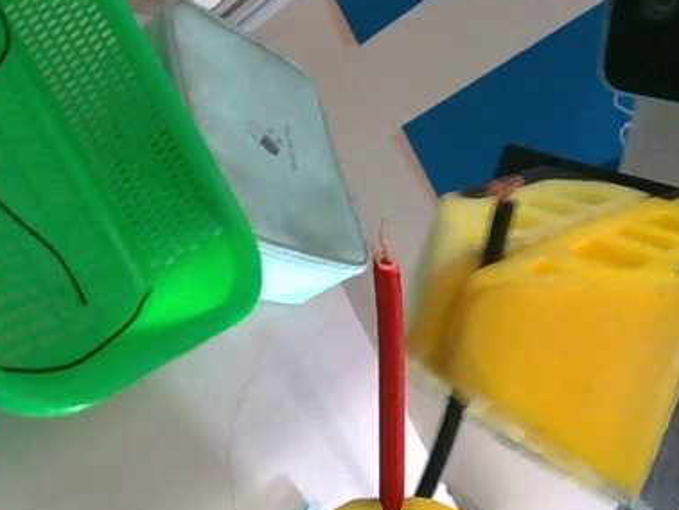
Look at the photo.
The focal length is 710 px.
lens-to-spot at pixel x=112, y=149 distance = 566 mm
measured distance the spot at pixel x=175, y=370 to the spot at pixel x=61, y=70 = 251 mm
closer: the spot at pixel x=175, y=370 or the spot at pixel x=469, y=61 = the spot at pixel x=175, y=370
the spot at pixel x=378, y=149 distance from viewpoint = 868 mm
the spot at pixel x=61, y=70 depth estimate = 568 mm
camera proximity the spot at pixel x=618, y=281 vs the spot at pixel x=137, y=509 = the spot at pixel x=618, y=281
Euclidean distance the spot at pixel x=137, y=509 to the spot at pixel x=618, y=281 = 457 mm
